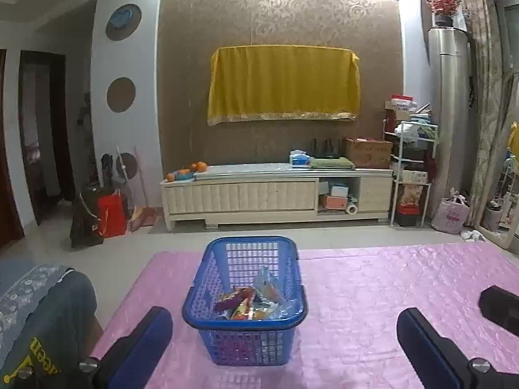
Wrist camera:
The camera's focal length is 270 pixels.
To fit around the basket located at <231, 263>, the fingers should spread 17.2cm.
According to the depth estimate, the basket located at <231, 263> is 56.3cm from the camera.
